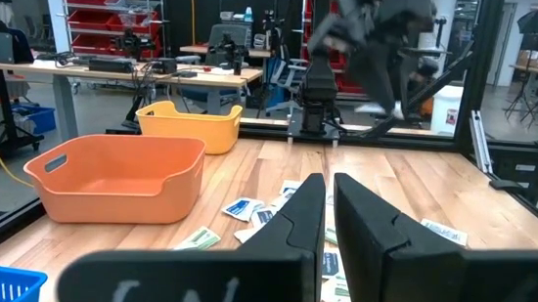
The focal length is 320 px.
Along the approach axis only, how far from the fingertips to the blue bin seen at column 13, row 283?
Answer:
10.0 centimeters
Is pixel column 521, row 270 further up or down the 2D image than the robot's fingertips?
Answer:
Down
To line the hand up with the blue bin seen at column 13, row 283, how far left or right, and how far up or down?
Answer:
Left 24.4 centimeters / down 14.5 centimeters
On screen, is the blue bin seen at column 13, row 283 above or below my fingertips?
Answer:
Below
